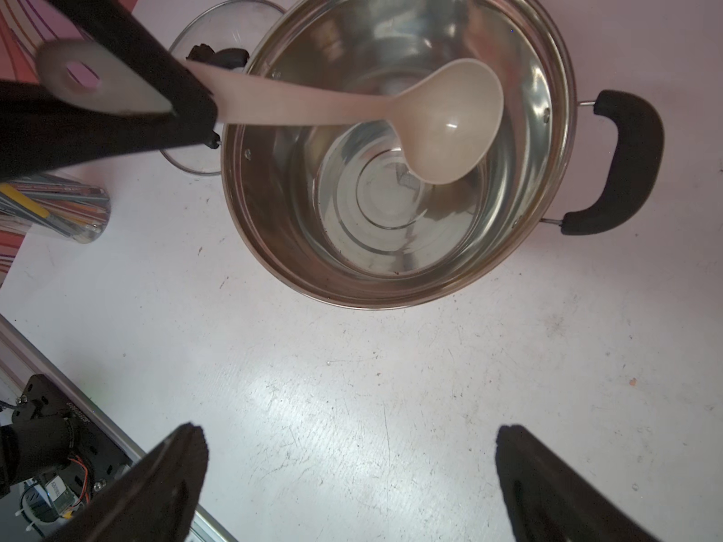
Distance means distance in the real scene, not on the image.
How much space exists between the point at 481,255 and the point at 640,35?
11.63 inches

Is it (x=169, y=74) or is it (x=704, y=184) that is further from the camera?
(x=704, y=184)

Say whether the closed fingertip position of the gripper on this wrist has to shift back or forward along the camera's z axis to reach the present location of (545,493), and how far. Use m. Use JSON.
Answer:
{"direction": "back", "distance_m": 0.022}

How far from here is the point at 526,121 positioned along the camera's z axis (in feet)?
0.77

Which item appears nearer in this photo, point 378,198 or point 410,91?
point 410,91

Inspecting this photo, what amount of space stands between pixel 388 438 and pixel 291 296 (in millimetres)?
176

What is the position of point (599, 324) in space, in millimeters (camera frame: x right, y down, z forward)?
(213, 45, 276)

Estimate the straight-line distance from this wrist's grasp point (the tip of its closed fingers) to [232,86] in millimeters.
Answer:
134

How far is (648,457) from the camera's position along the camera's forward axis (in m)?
0.26

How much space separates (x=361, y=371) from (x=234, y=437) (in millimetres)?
168

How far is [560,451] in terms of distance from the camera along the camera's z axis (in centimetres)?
27.0

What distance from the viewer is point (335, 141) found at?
1.188 ft

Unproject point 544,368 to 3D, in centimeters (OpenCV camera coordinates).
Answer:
(16.8, 8.3, 28.2)

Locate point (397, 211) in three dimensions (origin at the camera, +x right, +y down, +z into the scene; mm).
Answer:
(40, -62, 339)

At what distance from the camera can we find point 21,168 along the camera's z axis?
83 mm

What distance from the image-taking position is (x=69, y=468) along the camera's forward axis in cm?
37.5

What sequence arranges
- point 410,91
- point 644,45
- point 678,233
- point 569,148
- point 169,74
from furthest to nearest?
point 644,45, point 678,233, point 410,91, point 569,148, point 169,74

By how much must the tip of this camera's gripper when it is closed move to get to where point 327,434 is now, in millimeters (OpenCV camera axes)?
(-35, 111, 227)

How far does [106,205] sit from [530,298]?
568 millimetres

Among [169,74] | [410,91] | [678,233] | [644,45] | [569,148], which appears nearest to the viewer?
[169,74]

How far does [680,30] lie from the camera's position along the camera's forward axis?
0.961 feet

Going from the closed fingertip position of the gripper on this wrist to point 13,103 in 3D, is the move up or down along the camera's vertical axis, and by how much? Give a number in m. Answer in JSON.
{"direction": "up", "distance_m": 0.096}

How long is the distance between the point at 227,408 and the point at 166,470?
0.32 metres

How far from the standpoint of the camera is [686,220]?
27.1 centimetres

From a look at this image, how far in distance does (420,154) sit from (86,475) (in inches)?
20.56

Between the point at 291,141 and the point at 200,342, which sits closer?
the point at 291,141

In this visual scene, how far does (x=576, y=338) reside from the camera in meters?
0.28
